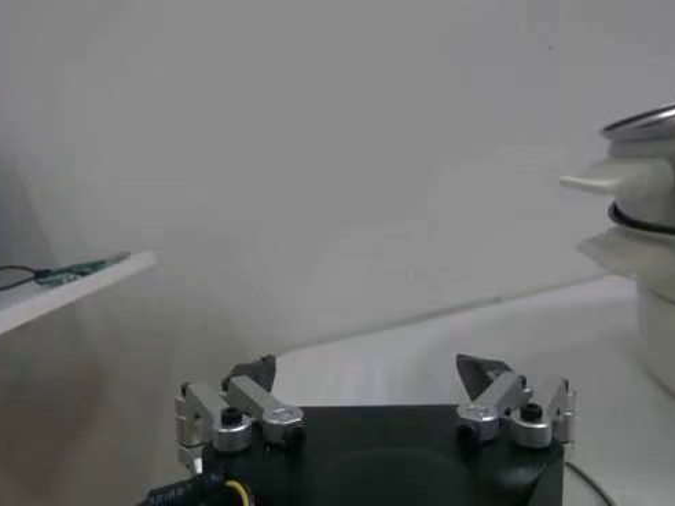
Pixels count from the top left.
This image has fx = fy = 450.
Range to pixel (193, 345)?
736 mm
Checking: how far is pixel (668, 222) from pixel (336, 105)?
445 mm
Distance from camera to pixel (572, 475): does it exceed 220 mm? (yes/no)
yes
If you stretched a string from pixel (646, 29) straight to pixel (193, 345), how long would it be?
787 mm
